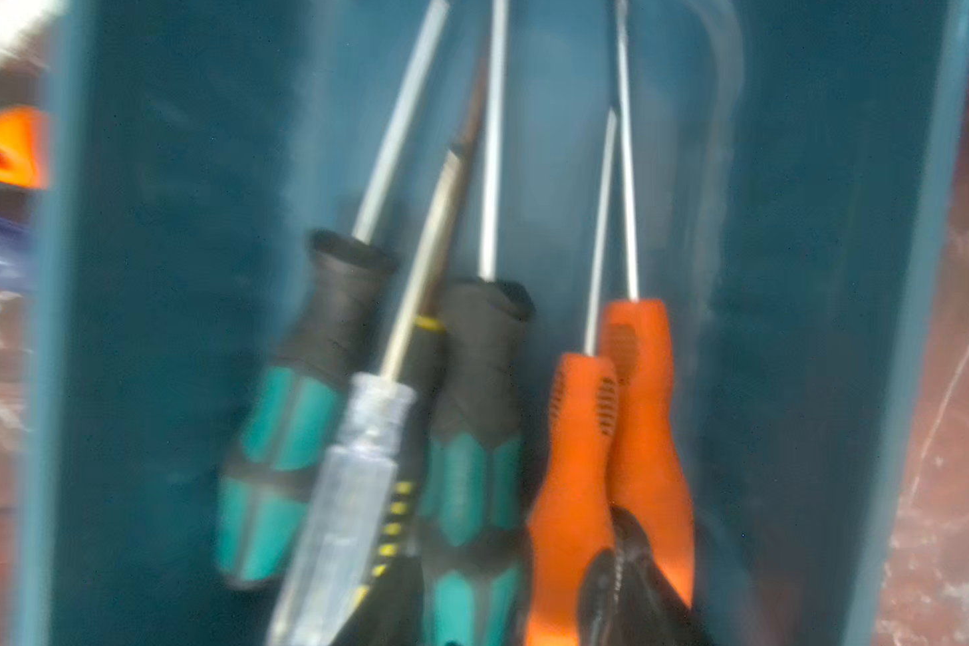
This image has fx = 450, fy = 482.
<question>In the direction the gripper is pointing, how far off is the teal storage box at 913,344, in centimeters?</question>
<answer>1.3 centimeters</answer>
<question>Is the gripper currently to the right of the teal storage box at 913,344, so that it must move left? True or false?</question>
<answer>false</answer>
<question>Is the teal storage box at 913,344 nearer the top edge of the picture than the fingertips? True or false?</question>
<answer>true</answer>
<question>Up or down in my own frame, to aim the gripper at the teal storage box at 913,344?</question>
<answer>up</answer>
